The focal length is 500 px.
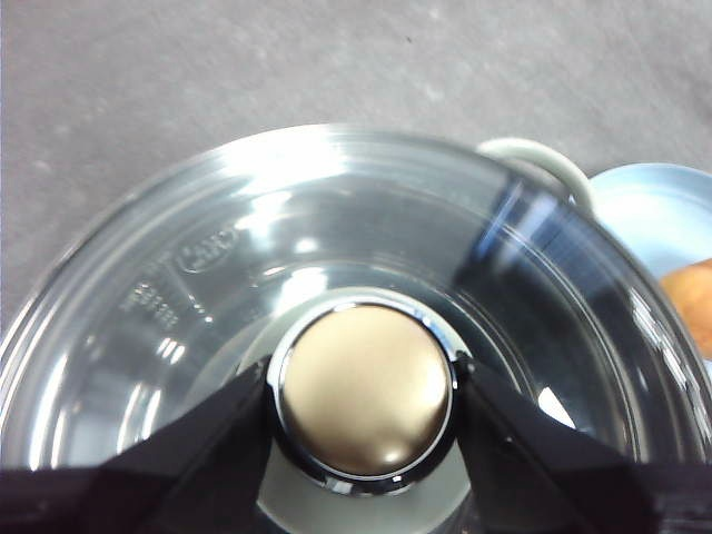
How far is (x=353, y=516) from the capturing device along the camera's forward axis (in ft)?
0.40

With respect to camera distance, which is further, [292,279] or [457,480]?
[292,279]

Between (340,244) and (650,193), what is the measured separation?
10.33 inches

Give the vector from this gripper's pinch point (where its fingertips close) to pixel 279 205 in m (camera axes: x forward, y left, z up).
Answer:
(0.090, 0.037, 0.054)

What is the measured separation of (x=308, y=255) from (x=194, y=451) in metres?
0.16

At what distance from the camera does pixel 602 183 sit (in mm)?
361

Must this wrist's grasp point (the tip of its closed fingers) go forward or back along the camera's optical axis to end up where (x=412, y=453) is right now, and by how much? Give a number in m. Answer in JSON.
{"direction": "back", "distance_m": 0.026}

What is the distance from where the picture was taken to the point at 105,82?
0.39 meters

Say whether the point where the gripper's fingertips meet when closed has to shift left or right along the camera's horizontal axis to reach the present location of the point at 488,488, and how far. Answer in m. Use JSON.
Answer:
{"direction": "right", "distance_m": 0.025}

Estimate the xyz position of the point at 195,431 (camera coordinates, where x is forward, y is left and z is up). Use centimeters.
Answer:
(9.0, 3.0, -2.9)

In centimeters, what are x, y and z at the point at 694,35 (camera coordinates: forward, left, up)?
(46.1, -30.2, 21.3)

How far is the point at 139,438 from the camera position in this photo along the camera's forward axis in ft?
0.67

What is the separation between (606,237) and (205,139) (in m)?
0.29

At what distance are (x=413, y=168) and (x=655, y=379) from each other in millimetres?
125

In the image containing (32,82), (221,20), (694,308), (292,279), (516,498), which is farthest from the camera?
(221,20)

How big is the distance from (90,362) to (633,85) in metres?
0.45

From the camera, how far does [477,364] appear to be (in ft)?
0.40

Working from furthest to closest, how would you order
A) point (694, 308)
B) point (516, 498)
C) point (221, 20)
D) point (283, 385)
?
point (221, 20)
point (694, 308)
point (283, 385)
point (516, 498)

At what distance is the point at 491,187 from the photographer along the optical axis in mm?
219

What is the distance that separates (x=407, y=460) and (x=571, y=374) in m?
0.13

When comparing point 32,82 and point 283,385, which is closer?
point 283,385

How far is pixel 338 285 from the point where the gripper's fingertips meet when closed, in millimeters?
112

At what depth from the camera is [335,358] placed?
11.2cm

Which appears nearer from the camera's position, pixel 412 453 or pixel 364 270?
pixel 412 453

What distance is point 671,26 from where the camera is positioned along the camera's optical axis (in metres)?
0.46

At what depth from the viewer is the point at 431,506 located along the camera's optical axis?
128mm

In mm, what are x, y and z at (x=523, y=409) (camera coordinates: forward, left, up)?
(98, -31, -27)
